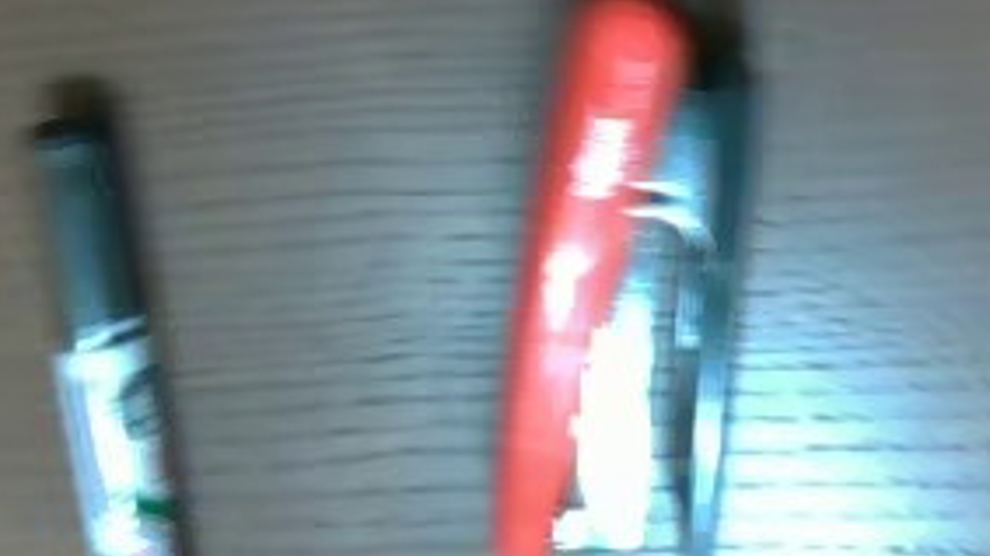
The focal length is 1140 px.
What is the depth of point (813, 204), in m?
0.197
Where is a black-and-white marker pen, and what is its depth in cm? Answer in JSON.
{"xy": [106, 365], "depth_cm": 19.6}
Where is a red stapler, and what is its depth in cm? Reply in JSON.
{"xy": [627, 298], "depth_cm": 18.7}
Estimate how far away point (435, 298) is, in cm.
20.5
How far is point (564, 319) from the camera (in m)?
0.183
